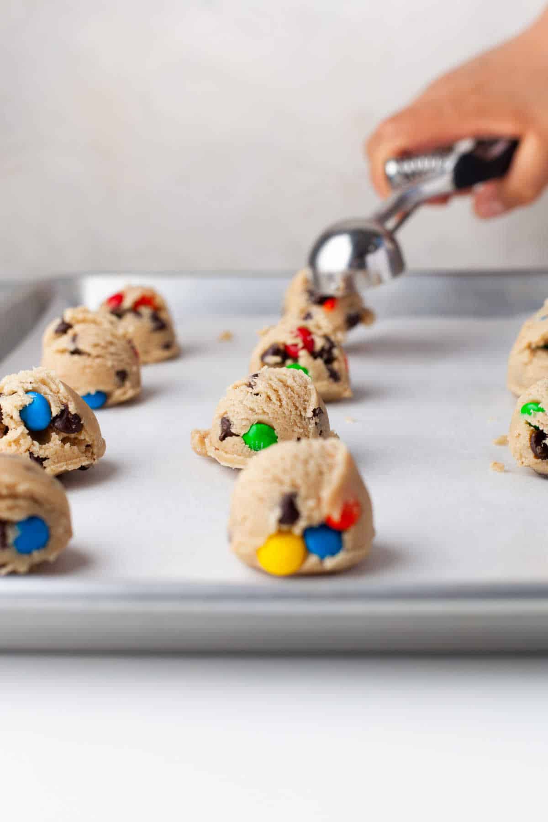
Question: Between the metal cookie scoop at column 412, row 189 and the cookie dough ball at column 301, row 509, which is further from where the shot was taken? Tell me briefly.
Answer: The more distant is the metal cookie scoop.

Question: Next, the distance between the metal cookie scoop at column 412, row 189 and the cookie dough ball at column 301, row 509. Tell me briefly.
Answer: Roughly 9.5 in.

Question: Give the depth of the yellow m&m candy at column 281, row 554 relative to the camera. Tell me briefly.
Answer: Depth: 16.8 in.

